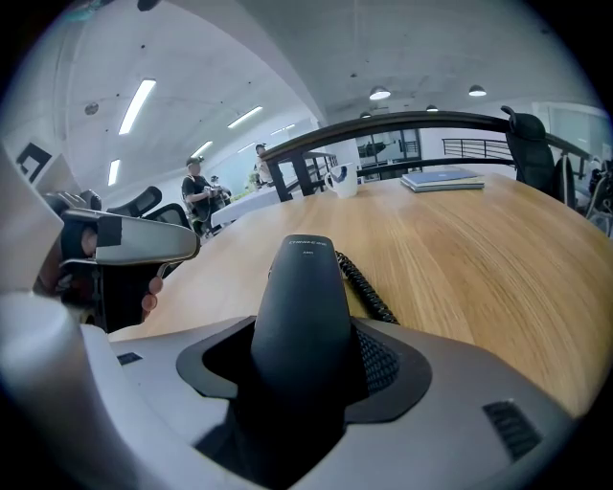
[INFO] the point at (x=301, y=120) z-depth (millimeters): 3343
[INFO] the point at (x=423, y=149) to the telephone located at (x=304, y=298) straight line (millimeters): 6808
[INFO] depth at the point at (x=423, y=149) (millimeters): 3846
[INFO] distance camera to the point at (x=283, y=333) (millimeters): 79
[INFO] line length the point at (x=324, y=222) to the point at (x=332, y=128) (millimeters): 518
